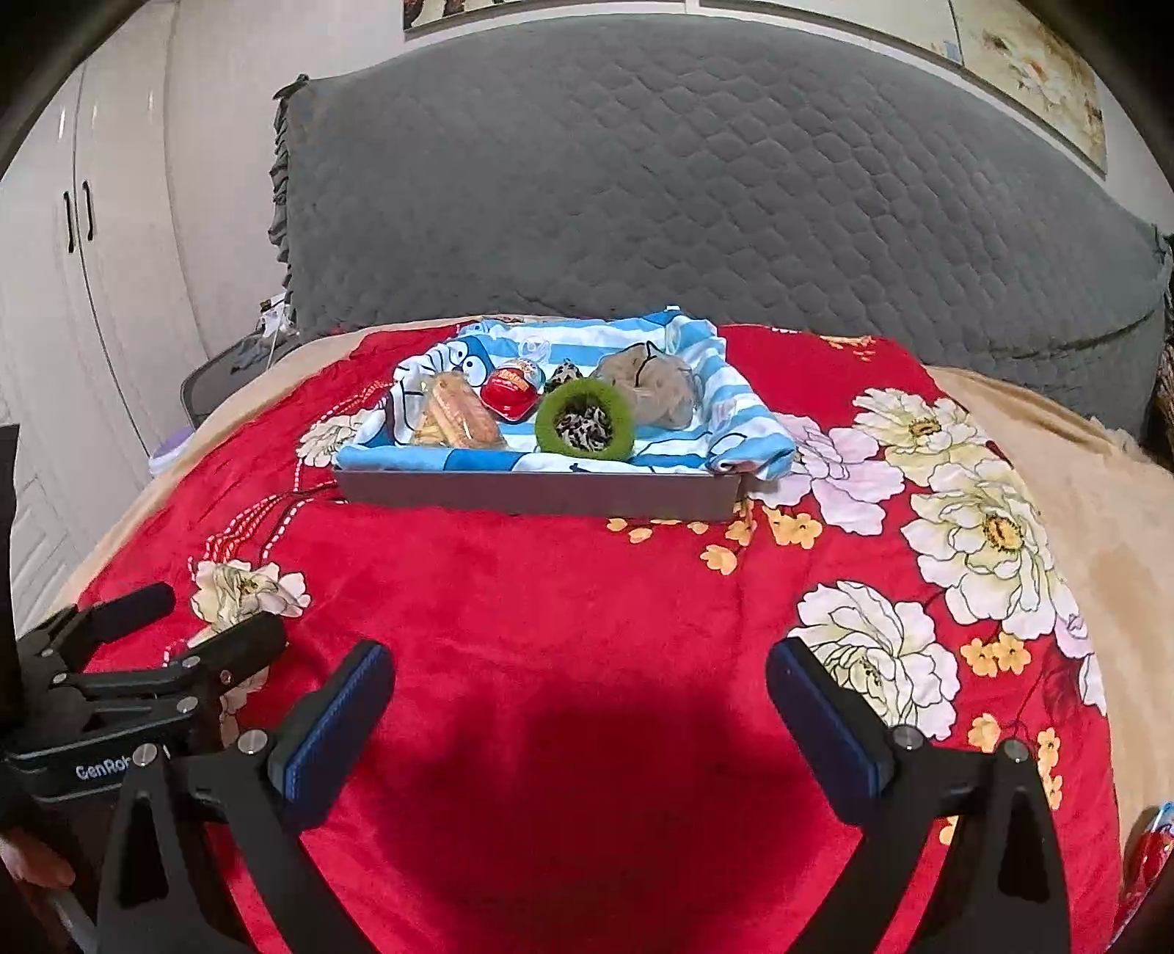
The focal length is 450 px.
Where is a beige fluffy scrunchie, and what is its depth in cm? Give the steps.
Position in the image: (652, 382)
Opposite edges: (619, 351), (690, 422)
Apparent size = √((690 - 619)² + (422 - 351)²) = 100 px
True size ≈ 8.2 cm
Depth = focal length · true size / apparent size = 450 · 8.2 / 100 = 36.9 cm
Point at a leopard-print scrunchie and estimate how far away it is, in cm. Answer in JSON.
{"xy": [580, 434], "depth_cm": 33.5}
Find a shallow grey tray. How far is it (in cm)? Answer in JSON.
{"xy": [535, 494], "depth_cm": 29.9}
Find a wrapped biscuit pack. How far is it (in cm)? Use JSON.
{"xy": [456, 420], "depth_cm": 33.6}
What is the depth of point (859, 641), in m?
0.20
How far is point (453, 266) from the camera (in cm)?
65.2
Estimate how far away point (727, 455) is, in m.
0.26
